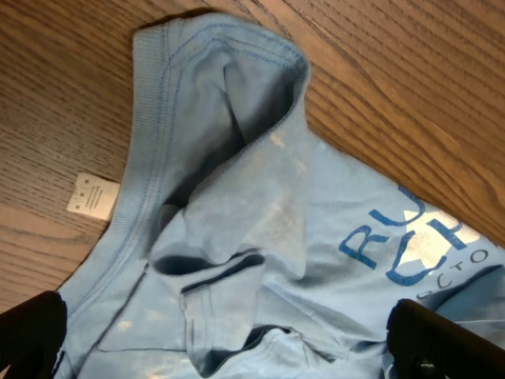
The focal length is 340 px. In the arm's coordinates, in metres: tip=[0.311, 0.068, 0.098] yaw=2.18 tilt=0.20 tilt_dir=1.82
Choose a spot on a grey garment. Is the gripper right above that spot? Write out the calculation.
Grey garment: pixel (266, 246)
Going straight down, the gripper lands at: (192, 155)
Error right in the picture ~ 0.041 m
Error up in the picture ~ -0.057 m
Picture right, in the arm's axes = (cos(yaw), sin(yaw)) = (cos(2.18), sin(2.18)) = (-0.572, 0.820)
Picture up, in the arm's axes = (-sin(yaw), cos(yaw)) = (-0.820, -0.572)
Move = error right * picture right + error up * picture up = 0.041 * (-0.572, 0.820) + (-0.057) * (-0.820, -0.572) = (0.023, 0.066) m
Target = tip + move = (0.311, 0.068) + (0.023, 0.066) = (0.334, 0.134) m
Length of the move = sqrt(0.023**2 + 0.066**2) = 0.070 m
Lined up (within 0.02 m)? 0.070 >= 0.02, so no
